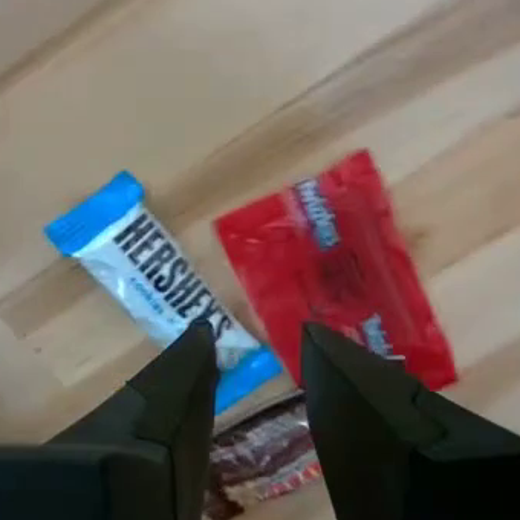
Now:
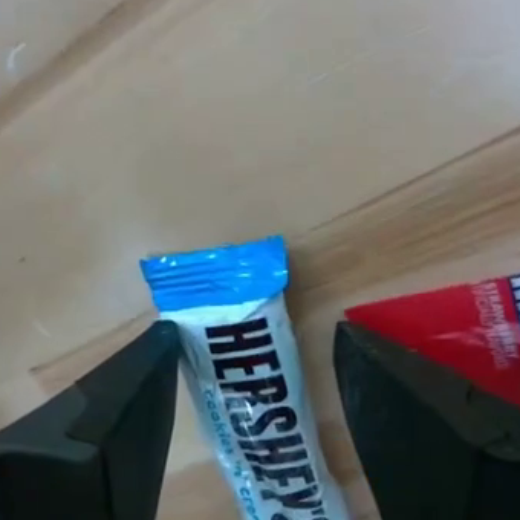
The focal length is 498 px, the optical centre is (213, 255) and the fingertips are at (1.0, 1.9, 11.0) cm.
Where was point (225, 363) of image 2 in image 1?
[135, 252]
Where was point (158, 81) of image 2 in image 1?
[75, 88]
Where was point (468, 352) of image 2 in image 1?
[282, 230]
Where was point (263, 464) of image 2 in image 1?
[182, 303]
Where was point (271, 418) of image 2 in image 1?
[174, 269]
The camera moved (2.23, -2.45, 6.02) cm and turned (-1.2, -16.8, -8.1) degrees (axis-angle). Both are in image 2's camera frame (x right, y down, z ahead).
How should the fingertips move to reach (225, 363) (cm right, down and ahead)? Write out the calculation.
In image 1: (135, 252)
Lens distortion: small
Without the rotation = (135, 252) rotated by (1.2, 16.8, 8.1) degrees = (284, 241)
Shift in y = 241 - 363 = -122 px
Pixels from centre = 241 - 255 = -14 px
Depth = (focal length × move down - pixels from centre × move ahead) / shift = (498 × (-2.45) - (-14) × 6.02) / (-122) = (-1220.1 - (-84.28)) / (-122) = -1135.82 / (-122) = 9.3 cm
Right of the camera = (x - centre x) × depth / focal length = (225 - 213) × 9.3 / 498 = 0.2 cm
Down from the camera = (y - centre y) × depth / focal length = (363 - 255) × 9.3 / 498 = 2.0 cm
Offset = (right, down, depth) - fingertips = (0.2, 2.0, 9.3) - (1.0, 1.9, 11.0) = (-0.8, 0.1, -1.7) cm
Between the fingers? yes
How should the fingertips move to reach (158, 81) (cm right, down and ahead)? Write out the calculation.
In image 1: (75, 88)
Lens distortion: small
Without the rotation = (75, 88) rotated by (1.2, 16.8, 8.1) degrees = (248, 74)
Shift in x = 248 - 158 = 90 px
Pixels from centre = 248 - 213 = 35 px
Depth = (focal length × move right - pixels from centre × move ahead) / shift = (498 × 2.23 - 35 × 6.02) / 90 = (1110.54 - 210.7) / 90 = 899.84 / 90 = 10.0 cm
Right of the camera = (x - centre x) × depth / focal length = (158 - 213) × 10.0 / 498 = -1.1 cm
Down from the camera = (y - centre y) × depth / focal length = (81 - 255) × 10.0 / 498 = -3.5 cm
Offset = (right, down, depth) - fingertips = (-1.1, -3.5, 10.0) - (1.0, 1.9, 11.0) = (-2.1, -5.4, -1.0) cm
Between the fingers? no
